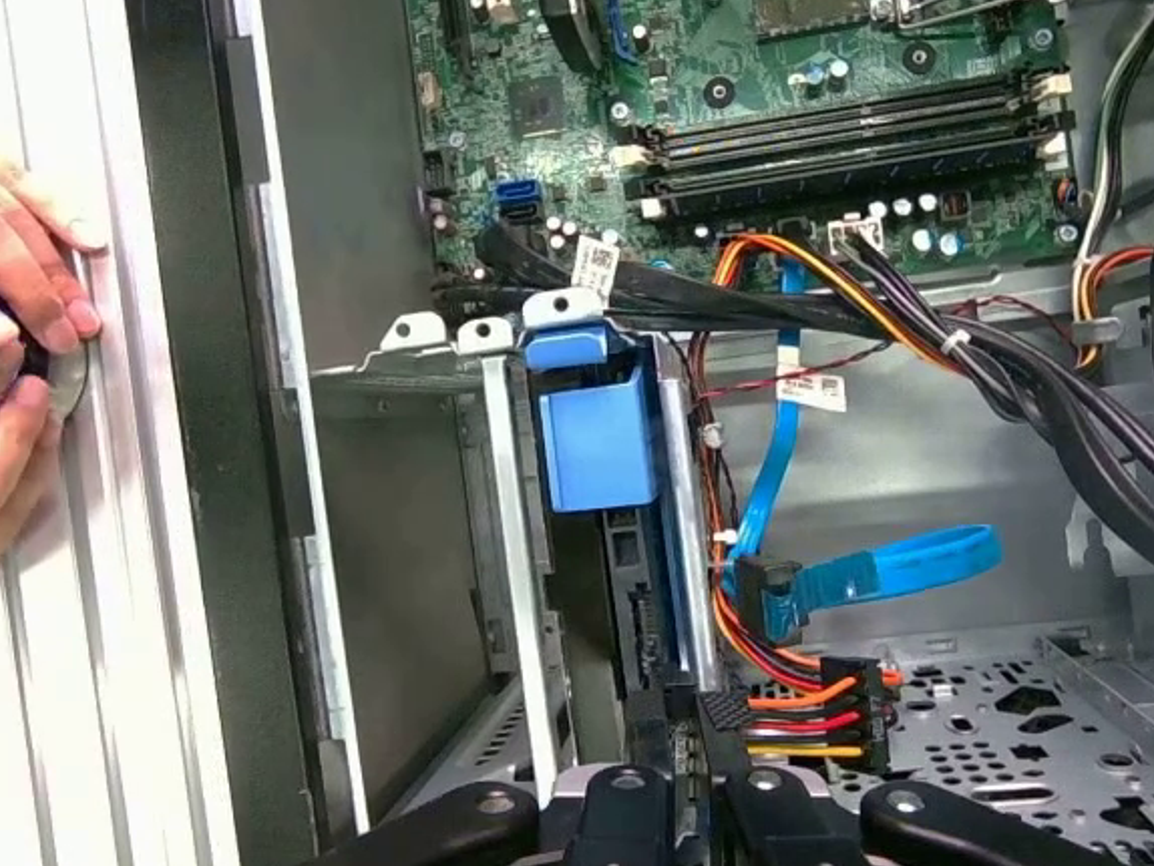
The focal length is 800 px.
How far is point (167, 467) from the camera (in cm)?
36.1
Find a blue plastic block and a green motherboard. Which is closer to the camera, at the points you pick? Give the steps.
Blue plastic block: at (598, 433), depth: about 17.3 cm
Green motherboard: at (744, 35), depth: about 30.7 cm
Comparison: 17.3 < 30.7
Closer: blue plastic block
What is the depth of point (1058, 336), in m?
0.298
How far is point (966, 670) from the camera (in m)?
0.301
